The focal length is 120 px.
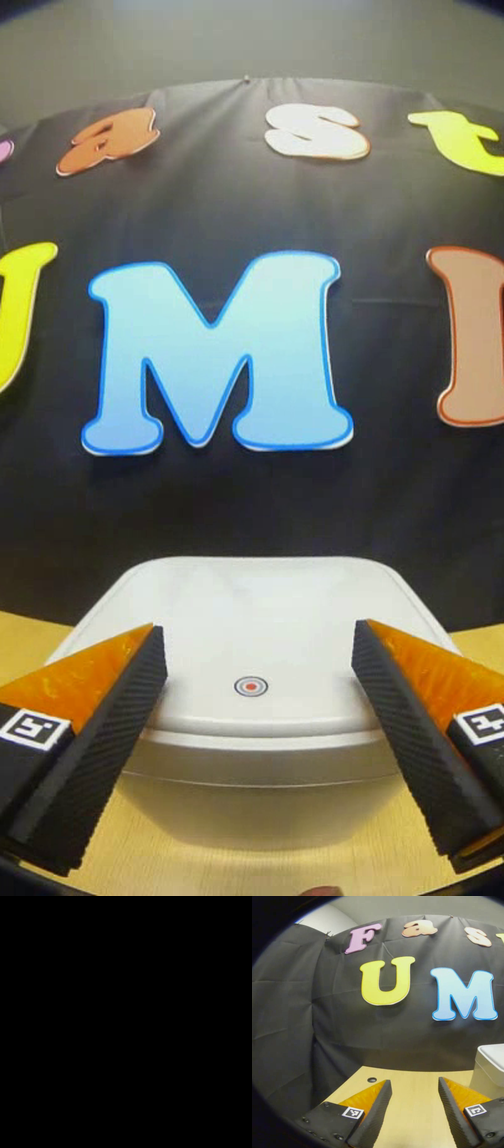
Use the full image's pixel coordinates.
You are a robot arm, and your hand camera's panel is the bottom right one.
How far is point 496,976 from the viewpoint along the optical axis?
37.6cm

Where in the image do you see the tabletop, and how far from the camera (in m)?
(413, 1099), 0.421 m

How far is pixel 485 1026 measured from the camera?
447 millimetres

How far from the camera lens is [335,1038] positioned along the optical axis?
82.8 centimetres

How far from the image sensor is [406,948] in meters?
0.608

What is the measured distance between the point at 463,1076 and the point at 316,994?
3.981 ft

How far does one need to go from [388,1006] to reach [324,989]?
55.3 cm

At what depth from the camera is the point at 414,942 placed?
0.583 metres

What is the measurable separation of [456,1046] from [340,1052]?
2.554 ft

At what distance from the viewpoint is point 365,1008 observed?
717 mm

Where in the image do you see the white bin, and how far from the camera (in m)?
[499, 1071], 0.144 m

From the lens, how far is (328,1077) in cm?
90.6

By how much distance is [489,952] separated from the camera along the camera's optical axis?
14.58 inches

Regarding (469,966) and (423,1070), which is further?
(423,1070)

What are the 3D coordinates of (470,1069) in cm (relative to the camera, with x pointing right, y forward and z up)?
(55.6, 51.5, -34.7)

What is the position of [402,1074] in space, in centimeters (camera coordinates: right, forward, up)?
(13.5, 66.2, -36.6)

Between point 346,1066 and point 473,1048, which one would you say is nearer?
point 473,1048

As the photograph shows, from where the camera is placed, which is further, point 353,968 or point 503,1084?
point 353,968

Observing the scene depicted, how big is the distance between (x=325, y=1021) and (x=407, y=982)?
64.5 cm
